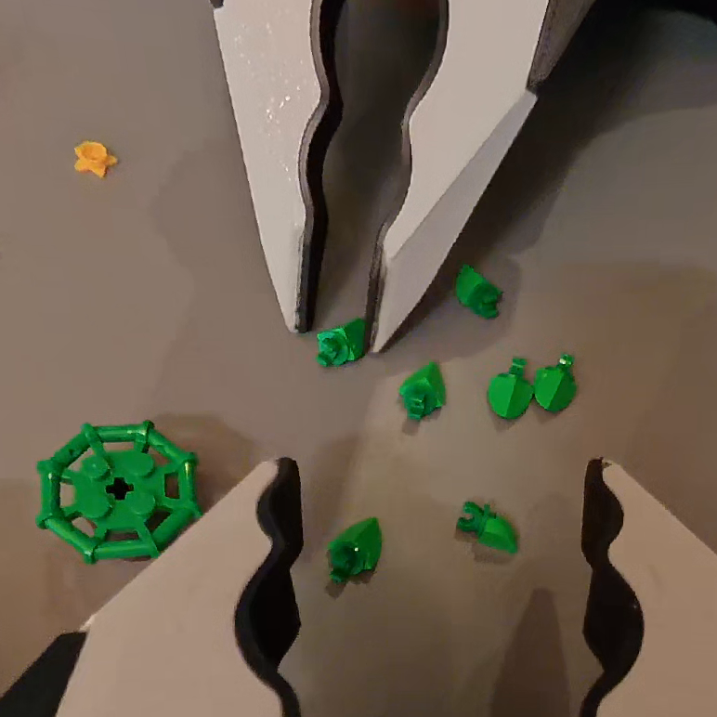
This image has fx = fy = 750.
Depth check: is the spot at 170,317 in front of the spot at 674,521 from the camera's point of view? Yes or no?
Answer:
No.
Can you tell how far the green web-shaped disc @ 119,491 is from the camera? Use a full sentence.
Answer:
The green web-shaped disc @ 119,491 has a depth from the camera of 14.9 cm.
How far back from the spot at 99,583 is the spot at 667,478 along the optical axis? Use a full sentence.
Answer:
The extra depth of the spot at 667,478 over the spot at 99,583 is 2.5 cm.
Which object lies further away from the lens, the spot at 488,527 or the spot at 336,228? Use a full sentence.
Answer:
Measured from the camera, the farther of the spot at 488,527 and the spot at 336,228 is the spot at 336,228.
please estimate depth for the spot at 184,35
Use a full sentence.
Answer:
The depth at the spot at 184,35 is 24.6 cm.
